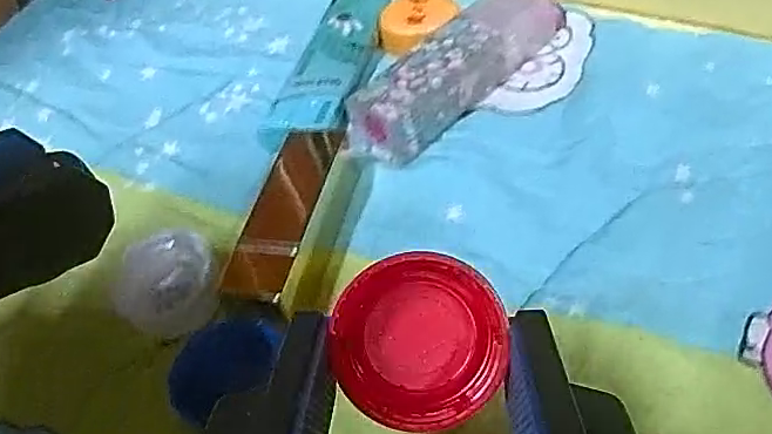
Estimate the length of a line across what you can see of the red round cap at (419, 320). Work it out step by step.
Real size ≈ 3.0 cm
Edges: (419, 252), (419, 432)
Apparent size = 432 - 252 = 180 px
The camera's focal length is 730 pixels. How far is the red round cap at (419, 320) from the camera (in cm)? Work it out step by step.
Depth = focal length · real size / apparent size = 730 · 3.0 / 180 = 12.2 cm
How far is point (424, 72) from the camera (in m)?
0.218
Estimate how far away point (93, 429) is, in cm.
16.1
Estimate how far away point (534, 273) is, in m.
0.177
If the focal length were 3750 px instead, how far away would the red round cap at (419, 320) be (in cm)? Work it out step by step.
Depth = focal length · real size / apparent size = 3750 · 3.0 / 180 = 62.5 cm
